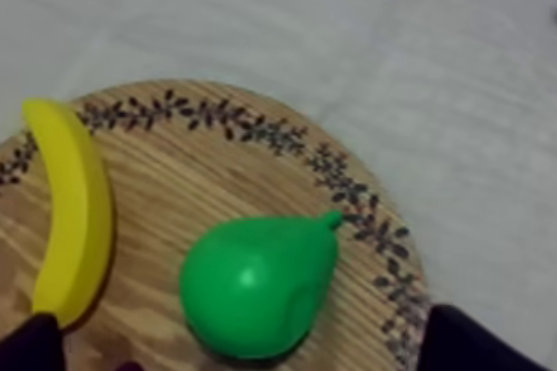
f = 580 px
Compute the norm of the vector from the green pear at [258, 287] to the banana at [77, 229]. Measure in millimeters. 112 mm
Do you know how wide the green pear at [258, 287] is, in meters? 0.075 m
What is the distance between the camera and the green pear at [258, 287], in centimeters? 26.3 cm
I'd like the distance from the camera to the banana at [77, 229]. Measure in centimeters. 31.2 cm
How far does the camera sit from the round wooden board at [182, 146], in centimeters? 35.9 cm
